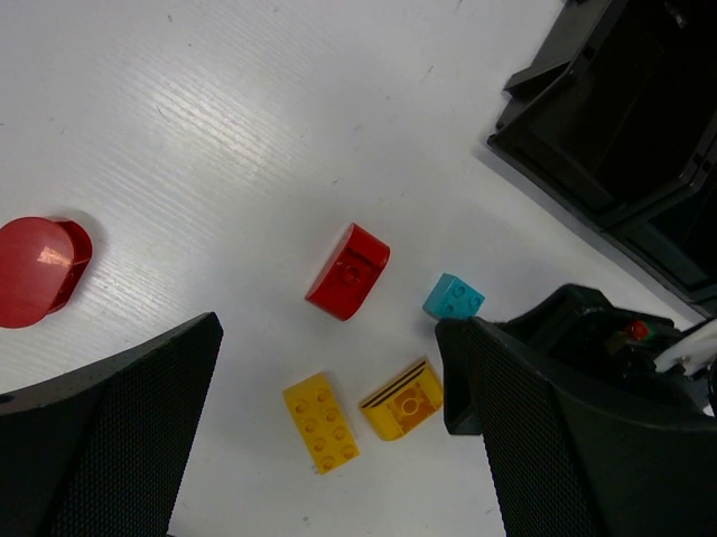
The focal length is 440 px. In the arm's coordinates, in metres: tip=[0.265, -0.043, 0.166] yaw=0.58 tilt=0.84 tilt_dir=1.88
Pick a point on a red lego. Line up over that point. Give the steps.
Red lego: at (344, 282)
Going straight down, the gripper lands at: (283, 277)
Error right in the picture: about 0.037 m
Error up in the picture: about -0.002 m
Picture right, in the arm's axes = (cos(yaw), sin(yaw)) = (cos(0.58), sin(0.58)) = (0.836, 0.548)
Picture up, in the arm's axes = (-sin(yaw), cos(yaw)) = (-0.548, 0.836)
Move = error right * picture right + error up * picture up = 0.037 * (0.836, 0.548) + (-0.002) * (-0.548, 0.836) = (0.032, 0.019) m
Target = tip + move = (0.265, -0.043) + (0.032, 0.019) = (0.297, -0.024) m
Distance to move = sqrt(0.032^2 + 0.019^2) = 0.037 m
Lined up before the move (within 0.02 m)? 0.037 >= 0.02, so no
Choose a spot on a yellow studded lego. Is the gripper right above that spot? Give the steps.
Yellow studded lego: at (315, 408)
Going straight down, the gripper lands at: (283, 277)
Error right in the picture: about 0.019 m
Error up in the picture: about -0.089 m
Picture right, in the arm's axes = (cos(yaw), sin(yaw)) = (cos(0.58), sin(0.58)) = (0.836, 0.548)
Picture up, in the arm's axes = (-sin(yaw), cos(yaw)) = (-0.548, 0.836)
Move = error right * picture right + error up * picture up = 0.019 * (0.836, 0.548) + (-0.089) * (-0.548, 0.836) = (0.065, -0.064) m
Target = tip + move = (0.265, -0.043) + (0.065, -0.064) = (0.330, -0.107) m
Distance to move = sqrt(0.065^2 + (-0.064)^2) = 0.091 m
Lined up (within 0.02 m)? 0.091 >= 0.02, so no
